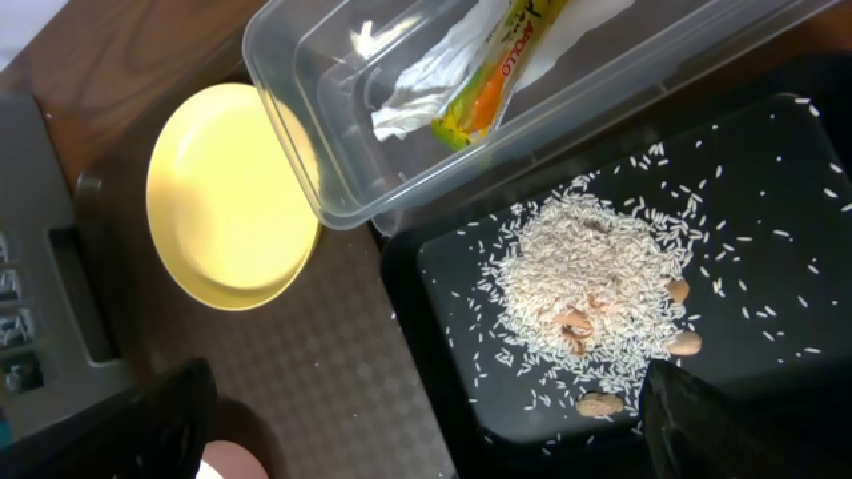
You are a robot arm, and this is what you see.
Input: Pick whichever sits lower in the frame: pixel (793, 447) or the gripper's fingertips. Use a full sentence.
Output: Pixel (793, 447) is lower in the frame.
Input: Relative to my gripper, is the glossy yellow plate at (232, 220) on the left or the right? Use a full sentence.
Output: Relative to the gripper, the glossy yellow plate is on the left.
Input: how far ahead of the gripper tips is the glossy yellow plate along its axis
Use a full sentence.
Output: The forward offset of the glossy yellow plate from the gripper's fingertips along the tool axis is 0.273 m.
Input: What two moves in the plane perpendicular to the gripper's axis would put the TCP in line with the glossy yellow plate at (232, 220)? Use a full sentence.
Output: The sideways and vertical offset from the gripper's axis to the glossy yellow plate at (232, 220) is 0.166 m left and 0.070 m down.
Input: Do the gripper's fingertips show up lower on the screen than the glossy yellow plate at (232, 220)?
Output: Yes.
